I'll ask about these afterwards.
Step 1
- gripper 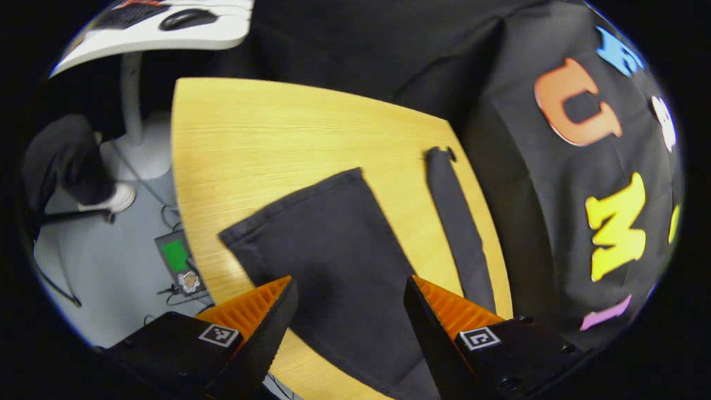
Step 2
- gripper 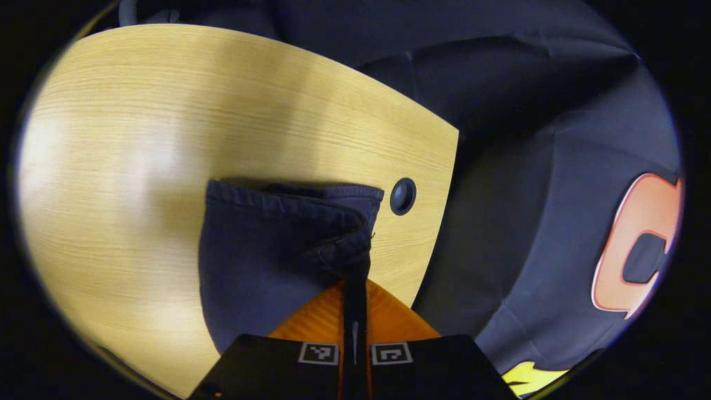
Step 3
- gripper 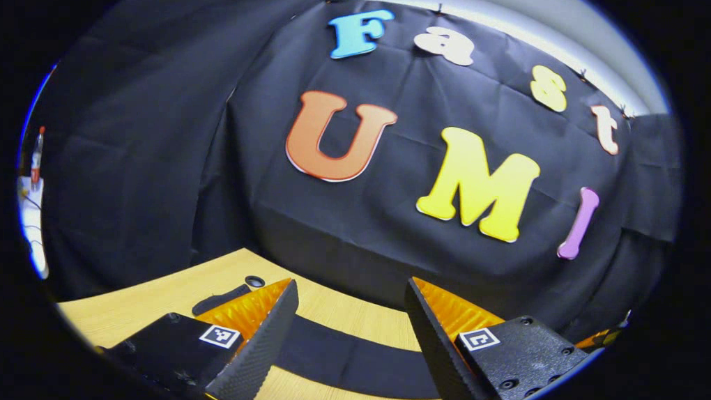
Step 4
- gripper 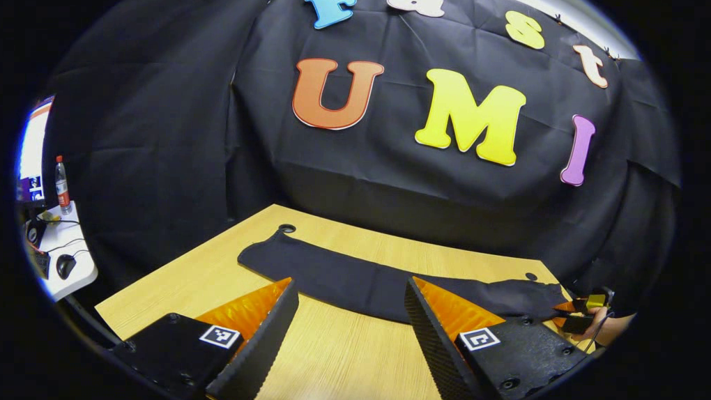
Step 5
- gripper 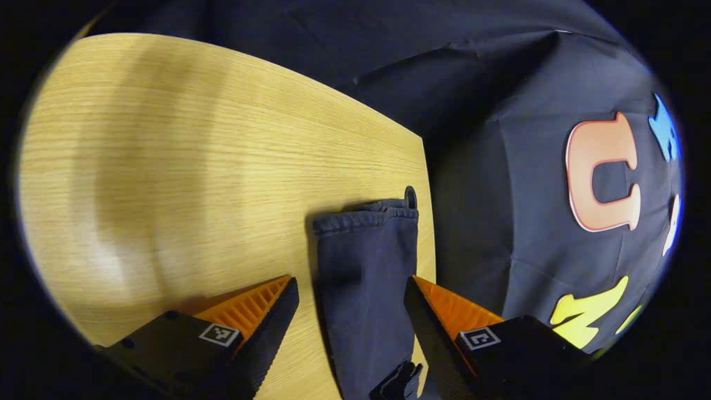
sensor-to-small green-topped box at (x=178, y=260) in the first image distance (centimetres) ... 46.0
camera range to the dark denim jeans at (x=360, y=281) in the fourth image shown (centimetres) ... 47.3
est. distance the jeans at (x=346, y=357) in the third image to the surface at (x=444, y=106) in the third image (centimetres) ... 79.3
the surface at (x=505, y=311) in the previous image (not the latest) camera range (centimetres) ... 35.8
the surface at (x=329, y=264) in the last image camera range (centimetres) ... 16.8
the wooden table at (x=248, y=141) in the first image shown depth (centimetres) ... 22.6
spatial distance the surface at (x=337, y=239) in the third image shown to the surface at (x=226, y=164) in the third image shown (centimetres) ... 50.2
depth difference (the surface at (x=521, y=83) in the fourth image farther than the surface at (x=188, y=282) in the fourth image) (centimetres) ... 19.8
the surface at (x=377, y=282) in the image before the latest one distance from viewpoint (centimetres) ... 47.8
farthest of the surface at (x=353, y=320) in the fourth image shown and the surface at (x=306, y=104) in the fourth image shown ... surface at (x=306, y=104) in the fourth image shown
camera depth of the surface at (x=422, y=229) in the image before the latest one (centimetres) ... 76.0
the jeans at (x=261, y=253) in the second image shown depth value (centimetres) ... 18.8
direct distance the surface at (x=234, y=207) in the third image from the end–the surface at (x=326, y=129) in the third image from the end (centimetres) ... 45.0
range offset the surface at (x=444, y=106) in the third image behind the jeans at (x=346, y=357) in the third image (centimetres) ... 25.8
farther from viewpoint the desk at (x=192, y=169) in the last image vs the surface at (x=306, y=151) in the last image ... surface at (x=306, y=151) in the last image
